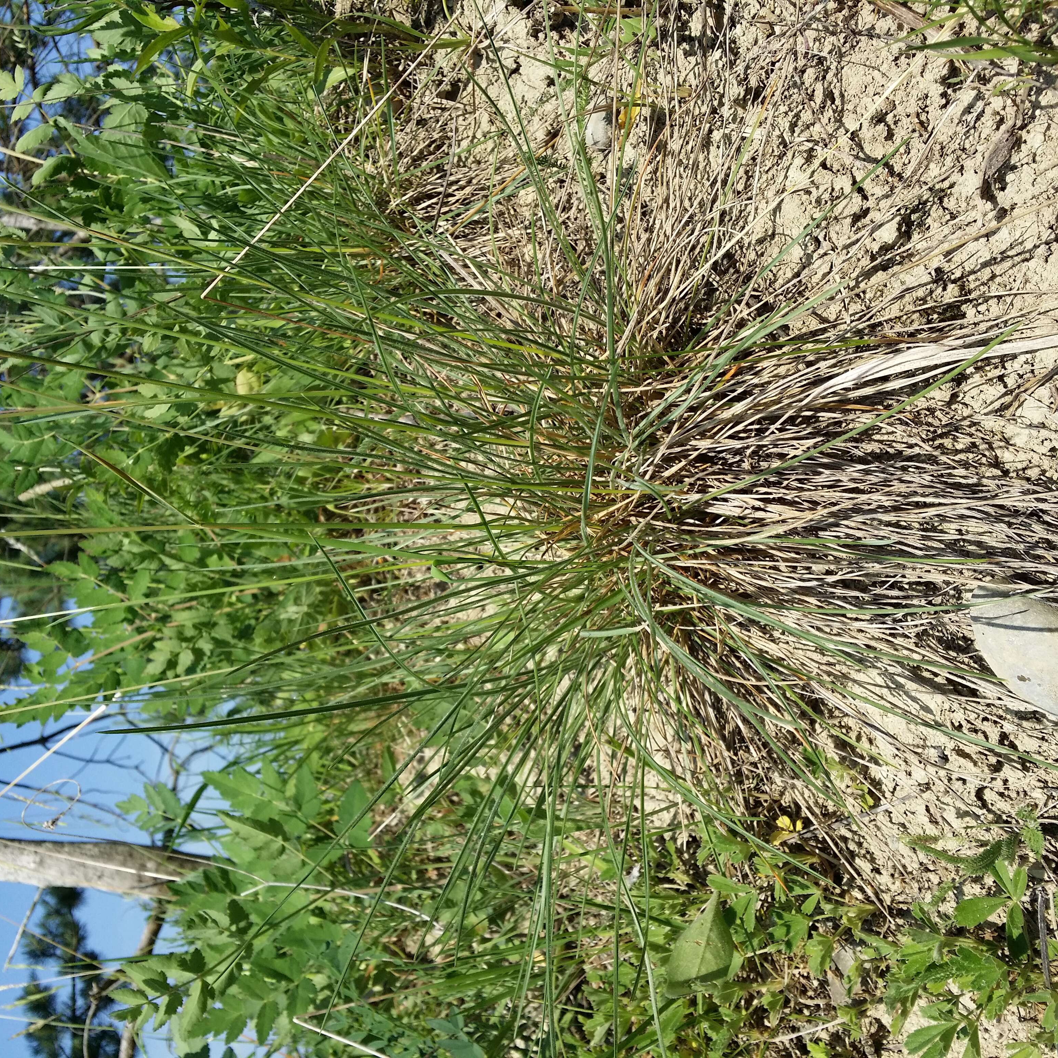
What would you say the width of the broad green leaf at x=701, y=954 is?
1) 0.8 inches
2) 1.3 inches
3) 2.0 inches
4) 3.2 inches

2

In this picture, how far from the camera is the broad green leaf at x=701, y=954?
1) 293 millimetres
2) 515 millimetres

2

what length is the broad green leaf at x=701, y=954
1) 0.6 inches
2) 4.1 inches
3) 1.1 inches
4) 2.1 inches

4

